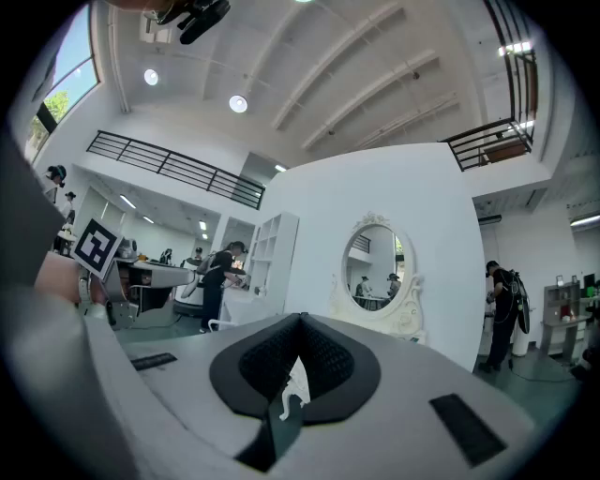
Q1. Find out if point (306,172) is farther than 14 ft from the camera
(A) No
(B) Yes
A1. (A)

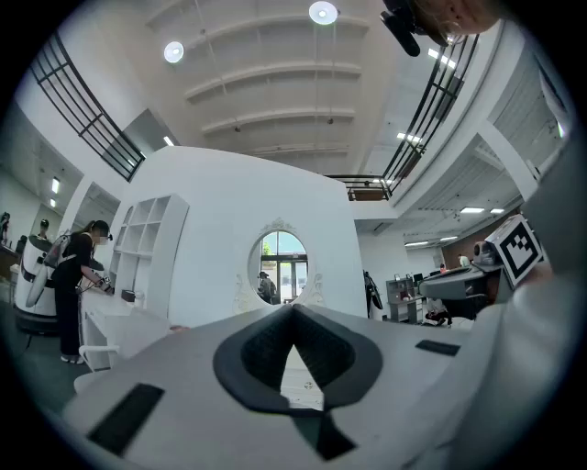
Q2. Find out if point (260,145) is farther than 33 ft from the camera
(A) No
(B) Yes
A2. (A)

